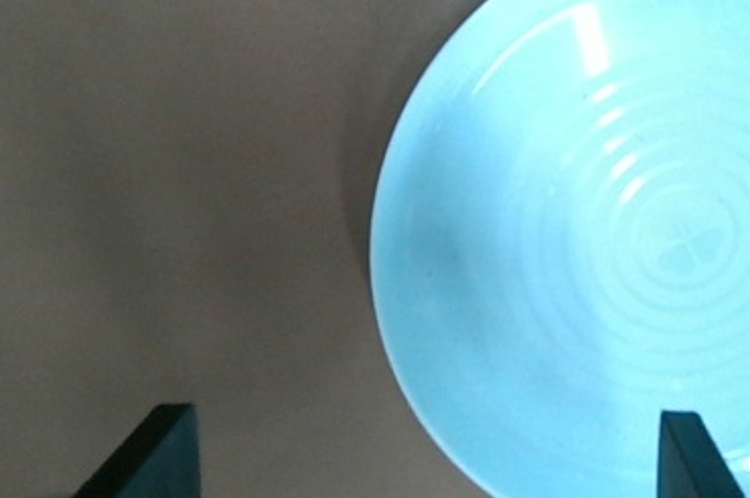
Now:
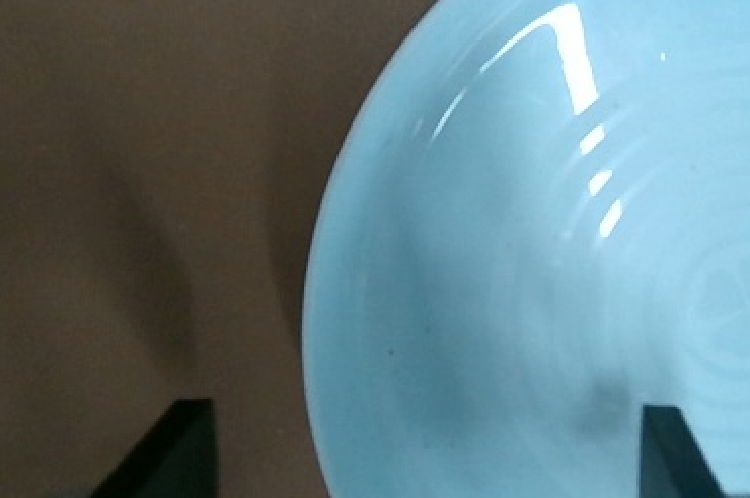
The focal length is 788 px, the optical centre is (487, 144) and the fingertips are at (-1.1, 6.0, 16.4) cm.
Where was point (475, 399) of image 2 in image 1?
[489, 306]
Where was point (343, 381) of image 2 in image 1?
[400, 294]
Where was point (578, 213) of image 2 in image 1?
[561, 172]
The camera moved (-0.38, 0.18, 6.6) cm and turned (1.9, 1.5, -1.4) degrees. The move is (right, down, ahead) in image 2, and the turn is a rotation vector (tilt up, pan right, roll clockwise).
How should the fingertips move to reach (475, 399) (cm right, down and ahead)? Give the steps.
Same point in image 1: (489, 306)
Lens distortion: small
With the camera's turn undone = (489, 306) rotated by (-1.9, -1.5, 1.4) degrees = (464, 333)
Disparity in y = 333 - 399 = -66 px
Pixels from centre = 333 - 144 = 189 px
Depth = (focal length * move down - pixels from centre * move ahead) / disparity = (788 * 0.18 - 189 * 6.6) / (-66) = (141.84 - 1247.4) / (-66) = -1105.56 / (-66) = 16.8 cm
Right of the camera = (x - centre x) * depth / focal length = (475 - 487) * 16.8 / 788 = -0.3 cm
Down from the camera = (y - centre y) * depth / focal length = (399 - 144) * 16.8 / 788 = 5.4 cm
From the fingertips = (right, down, depth) - fingertips = (-0.3, 5.4, 16.8) - (-1.1, 6.0, 16.4) = (0.8, -0.6, 0.4) cm
If I closed now, would that point be between the fingertips? yes
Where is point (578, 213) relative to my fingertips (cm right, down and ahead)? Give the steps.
Same point in image 1: (561, 172)
Lens distortion: small
With the camera's turn undone = (561, 172) rotated by (-1.9, -1.5, 1.4) degrees = (539, 200)
Disparity in x = 539 - 578 = -39 px
Pixels from centre = 539 - 487 = 52 px
Depth = (focal length * move right - pixels from centre * move ahead) / disparity = (788 * (-0.38) - 52 * 6.6) / (-39) = (-299.44 - 343.2) / (-39) = -642.64 / (-39) = 16.5 cm
Right of the camera = (x - centre x) * depth / focal length = (578 - 487) * 16.5 / 788 = 1.9 cm
Down from the camera = (y - centre y) * depth / focal length = (213 - 144) * 16.5 / 788 = 1.4 cm
From the fingertips = (right, down, depth) - fingertips = (1.9, 1.4, 16.5) - (-1.1, 6.0, 16.4) = (3.0, -4.6, 0.1) cm
If I closed now, would that point be between the fingertips? no
